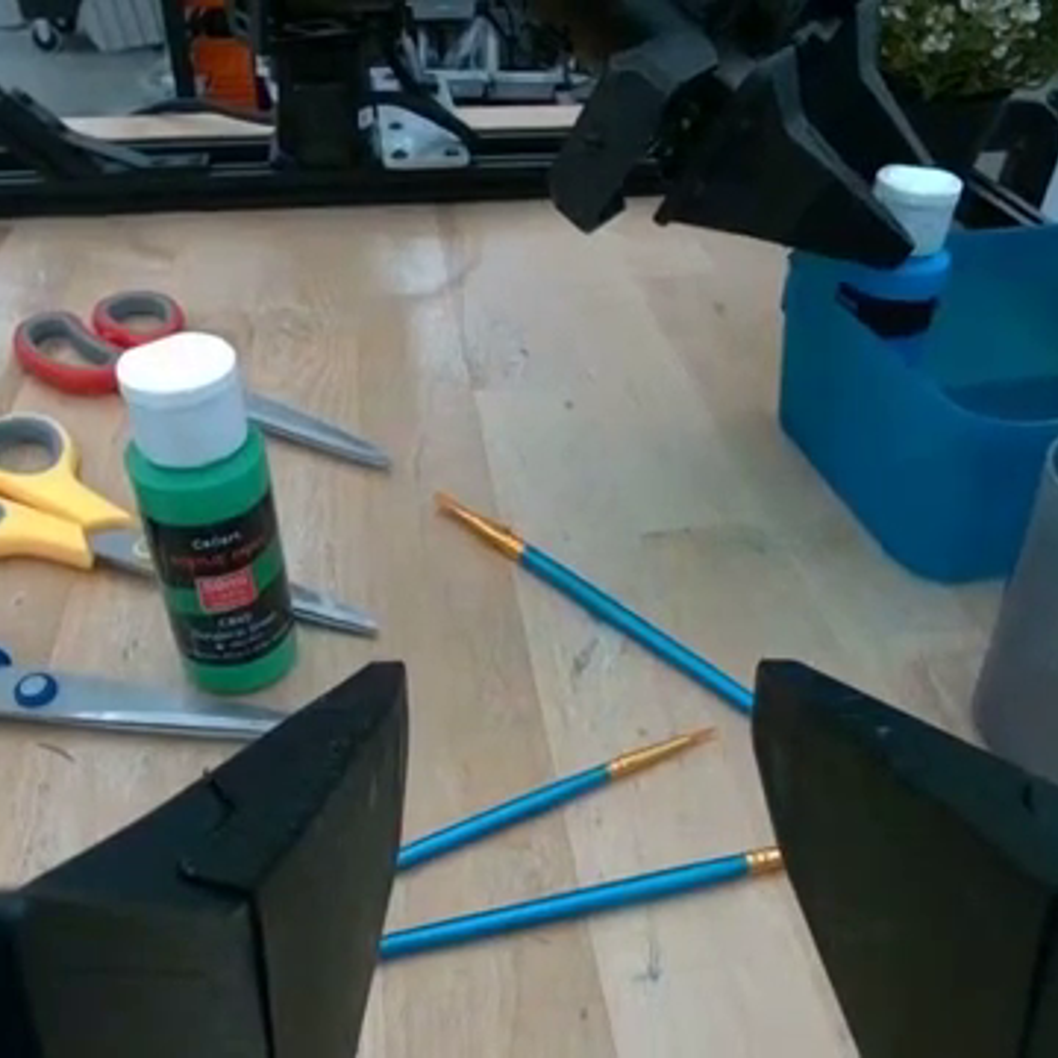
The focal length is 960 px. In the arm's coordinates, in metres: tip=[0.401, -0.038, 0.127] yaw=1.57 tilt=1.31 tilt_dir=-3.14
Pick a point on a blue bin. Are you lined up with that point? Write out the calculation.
Blue bin: pixel (930, 436)
Where the gripper would land, going straight down: below the image
Offset right in the image ≈ 0.119 m
Offset up in the image ≈ 0.169 m
Image right, in the arm's axes = (cos(yaw), sin(yaw)) = (cos(1.57), sin(1.57)) = (0.001, 1.000)
Image up, in the arm's axes = (-sin(yaw), cos(yaw)) = (-1.000, 0.001)
Move = offset right · image right + offset up · image up = 0.119 · (0.001, 1.000) + 0.169 · (-1.000, 0.001) = (-0.169, 0.119) m
Goal = tip + move = (0.401, -0.038) + (-0.169, 0.119) = (0.232, 0.081) m
Length of the move = √((-0.169)² + 0.119²) = 0.207 m
Lined up (within 0.02 m)? 0.207 ≥ 0.02, so no
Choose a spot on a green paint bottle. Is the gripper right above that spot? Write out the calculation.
Green paint bottle: pixel (198, 445)
Where the gripper would land, going straight down: below the image
Offset right in the image ≈ -0.078 m
Offset up in the image ≈ 0.112 m
Image right, in the arm's axes = (cos(yaw), sin(yaw)) = (cos(1.57), sin(1.57)) = (0.001, 1.000)
Image up, in the arm's axes = (-sin(yaw), cos(yaw)) = (-1.000, 0.001)
Move = offset right · image right + offset up · image up = -0.078 · (0.001, 1.000) + 0.112 · (-1.000, 0.001) = (-0.112, -0.078) m
Goal = tip + move = (0.401, -0.038) + (-0.112, -0.078) = (0.289, -0.116) m
Length of the move = √((-0.112)² + (-0.078)²) = 0.136 m
Lined up (within 0.02 m)? 0.136 ≥ 0.02, so no
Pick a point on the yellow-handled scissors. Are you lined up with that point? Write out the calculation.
Yellow-handled scissors: pixel (33, 515)
Where the gripper would land, going straight down: below the image
Offset right in the image ≈ -0.162 m
Offset up in the image ≈ 0.183 m
Image right, in the arm's axes = (cos(yaw), sin(yaw)) = (cos(1.57), sin(1.57)) = (0.001, 1.000)
Image up, in the arm's axes = (-sin(yaw), cos(yaw)) = (-1.000, 0.001)
Move = offset right · image right + offset up · image up = -0.162 · (0.001, 1.000) + 0.183 · (-1.000, 0.001) = (-0.183, -0.162) m
Goal = tip + move = (0.401, -0.038) + (-0.183, -0.162) = (0.218, -0.200) m
Length of the move = √((-0.183)² + (-0.162)²) = 0.244 m
Lined up (within 0.02 m)? 0.244 ≥ 0.02, so no
